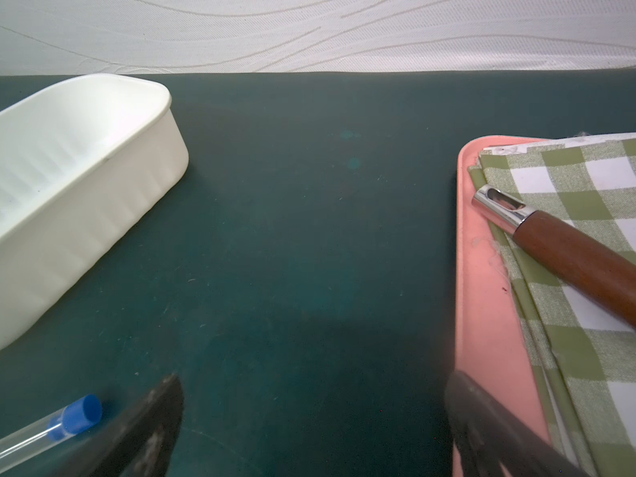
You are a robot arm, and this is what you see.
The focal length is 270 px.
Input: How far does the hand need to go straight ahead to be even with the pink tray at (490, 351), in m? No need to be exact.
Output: 0.04 m.
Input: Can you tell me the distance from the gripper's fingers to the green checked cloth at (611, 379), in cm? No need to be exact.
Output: 15 cm.
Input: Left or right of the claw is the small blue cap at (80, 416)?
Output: Left.
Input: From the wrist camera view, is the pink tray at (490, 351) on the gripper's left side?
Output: Nope.
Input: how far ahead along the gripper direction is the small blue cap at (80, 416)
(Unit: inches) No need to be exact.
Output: 1 in.
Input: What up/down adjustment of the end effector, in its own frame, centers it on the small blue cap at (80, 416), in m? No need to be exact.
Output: Down by 0.06 m.
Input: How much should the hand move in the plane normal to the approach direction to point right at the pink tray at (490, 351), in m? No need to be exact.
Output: Right by 0.10 m and down by 0.03 m.
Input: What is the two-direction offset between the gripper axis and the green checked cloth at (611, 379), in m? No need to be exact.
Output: Right by 0.15 m and down by 0.03 m.
